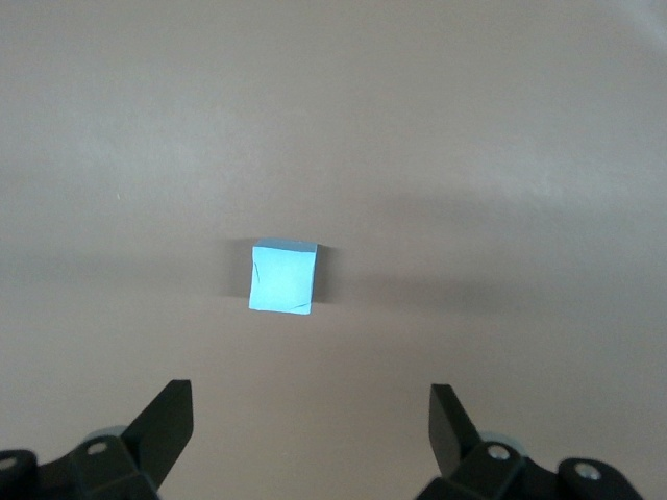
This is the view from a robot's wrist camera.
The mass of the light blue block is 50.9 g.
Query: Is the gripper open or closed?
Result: The gripper is open.
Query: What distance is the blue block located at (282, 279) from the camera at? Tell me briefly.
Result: The z-distance from the camera to the blue block located at (282, 279) is 381 millimeters.
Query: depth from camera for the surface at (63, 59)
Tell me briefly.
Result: In this image, the depth of the surface at (63, 59) is roughly 394 millimeters.
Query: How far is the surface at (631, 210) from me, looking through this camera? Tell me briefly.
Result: The z-distance from the camera to the surface at (631, 210) is 435 millimeters.
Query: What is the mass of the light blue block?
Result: 50.9 g
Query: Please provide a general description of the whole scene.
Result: A small light blue block rests on a plain, greyish surface with soft reflections and faint shadows. Two black gripper fingers with visible metallic fasteners extend into view from the lower left and lower right. The rest of the surface appears empty.
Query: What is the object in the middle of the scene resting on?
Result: A plain greyish surface
